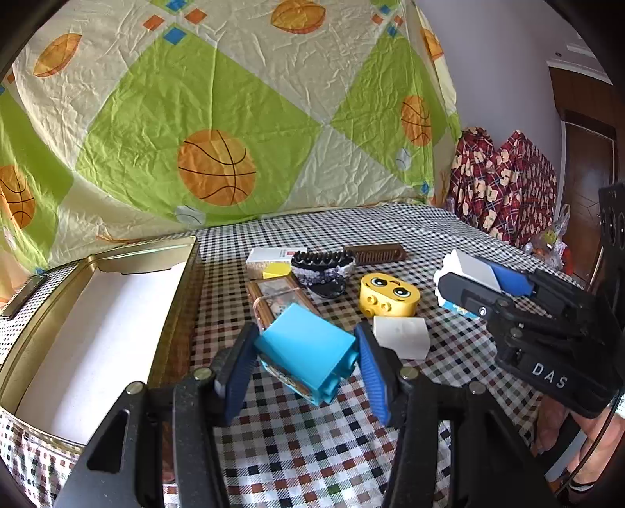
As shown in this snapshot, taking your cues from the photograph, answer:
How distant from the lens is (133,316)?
210 mm

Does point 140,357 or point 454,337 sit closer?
point 140,357

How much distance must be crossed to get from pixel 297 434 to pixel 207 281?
0.731 feet

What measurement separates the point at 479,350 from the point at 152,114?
57.9 centimetres

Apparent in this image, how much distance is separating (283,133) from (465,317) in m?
0.446

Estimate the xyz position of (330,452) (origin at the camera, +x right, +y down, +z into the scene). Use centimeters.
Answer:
(1.5, 11.1, 11.1)

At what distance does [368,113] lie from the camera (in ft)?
1.565

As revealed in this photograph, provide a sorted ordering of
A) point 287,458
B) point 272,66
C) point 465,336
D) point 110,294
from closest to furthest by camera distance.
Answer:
point 287,458
point 465,336
point 110,294
point 272,66

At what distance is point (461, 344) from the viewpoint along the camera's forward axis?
180mm

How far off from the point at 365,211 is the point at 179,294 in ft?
1.549

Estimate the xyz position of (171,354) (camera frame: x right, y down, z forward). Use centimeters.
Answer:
(-9.1, 5.9, 13.6)

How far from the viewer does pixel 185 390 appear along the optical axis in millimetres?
64

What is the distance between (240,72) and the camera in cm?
33.3

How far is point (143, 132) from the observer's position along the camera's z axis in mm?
309

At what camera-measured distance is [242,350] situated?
0.301 ft

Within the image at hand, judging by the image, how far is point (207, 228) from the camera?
474 millimetres

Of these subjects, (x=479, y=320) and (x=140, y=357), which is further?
(x=479, y=320)
